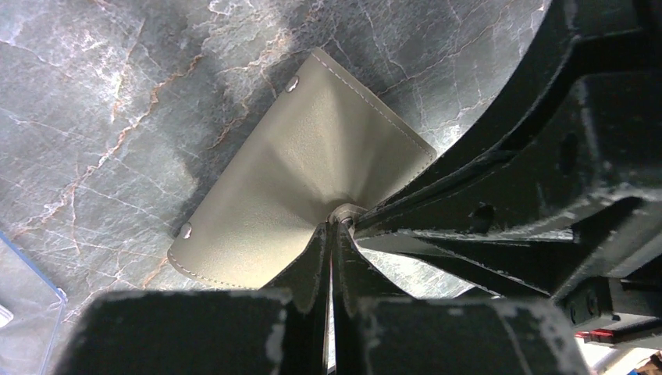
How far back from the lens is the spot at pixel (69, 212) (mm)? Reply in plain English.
The distance between the camera and the spot at pixel (69, 212) comes out to 127 millimetres.
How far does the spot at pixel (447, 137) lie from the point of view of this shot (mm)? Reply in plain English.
The z-distance from the camera to the spot at pixel (447, 137) is 172 millimetres.
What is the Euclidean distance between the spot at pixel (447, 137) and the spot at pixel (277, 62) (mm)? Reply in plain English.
The 3D distance between the spot at pixel (447, 137) and the spot at pixel (277, 62) comes to 94 millimetres.
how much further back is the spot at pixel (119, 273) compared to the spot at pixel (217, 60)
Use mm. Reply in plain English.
Compared with the spot at pixel (217, 60), the spot at pixel (119, 273) is farther from the lens by 33 millimetres.
